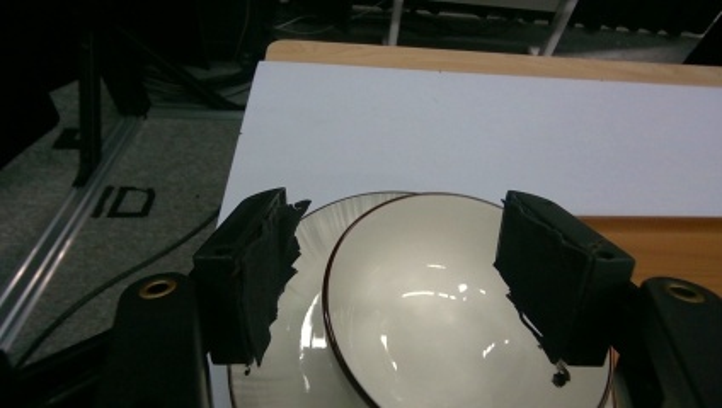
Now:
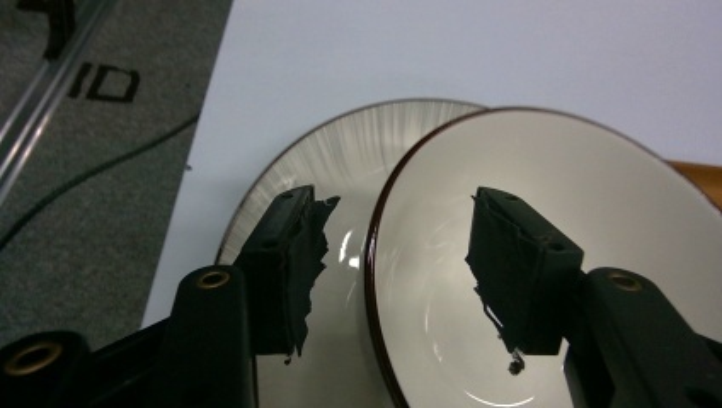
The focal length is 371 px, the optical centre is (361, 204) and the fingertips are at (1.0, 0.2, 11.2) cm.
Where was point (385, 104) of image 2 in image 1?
[347, 199]
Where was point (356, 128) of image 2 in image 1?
[328, 218]
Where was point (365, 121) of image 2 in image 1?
[333, 213]
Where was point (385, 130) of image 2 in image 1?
[349, 217]
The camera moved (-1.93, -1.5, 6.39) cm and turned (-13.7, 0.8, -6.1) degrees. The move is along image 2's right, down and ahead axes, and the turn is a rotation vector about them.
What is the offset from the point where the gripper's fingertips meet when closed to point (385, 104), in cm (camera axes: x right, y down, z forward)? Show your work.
In image 1: (347, 199)
Lens distortion: small
Without the rotation = (347, 199) rotated by (13.7, -0.8, 6.1) degrees = (347, 107)
Disparity in x = 347 − 385 = -38 px
Pixels from centre = 347 − 361 = -14 px
Depth = (focal length × move right − pixels from centre × move ahead) ÷ disparity = (371 × (-1.93) − (-14) × 6.39) ÷ (-38) = (-716.03 − (-89.46)) ÷ (-38) = -626.57 ÷ (-38) = 16.5 cm
Right of the camera = (x − centre x) × depth ÷ focal length = (385 − 361) × 16.5 ÷ 371 = 1.1 cm
Down from the camera = (y − centre y) × depth ÷ focal length = (104 − 204) × 16.5 ÷ 371 = -4.4 cm
From the fingertips = (right, down, depth) − fingertips = (1.1, -4.4, 16.5) − (1.0, 0.2, 11.2) = (0.1, -4.6, 5.3) cm
Between the fingers? no
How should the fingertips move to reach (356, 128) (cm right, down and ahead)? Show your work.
In image 1: (328, 218)
Lens distortion: small
Without the rotation = (328, 218) rotated by (13.7, -0.8, 6.1) degrees = (325, 124)
Disparity in x = 325 − 356 = -31 px
Pixels from centre = 325 − 361 = -36 px
Depth = (focal length × move right − pixels from centre × move ahead) ÷ disparity = (371 × (-1.93) − (-36) × 6.39) ÷ (-31) = (-716.03 − (-230.04)) ÷ (-31) = -485.99 ÷ (-31) = 15.7 cm
Right of the camera = (x − centre x) × depth ÷ focal length = (356 − 361) × 15.7 ÷ 371 = -0.2 cm
Down from the camera = (y − centre y) × depth ÷ focal length = (128 − 204) × 15.7 ÷ 371 = -3.2 cm
From the fingertips = (right, down, depth) − fingertips = (-0.2, -3.2, 15.7) − (1.0, 0.2, 11.2) = (-1.2, -3.4, 4.5) cm
Between the fingers? no
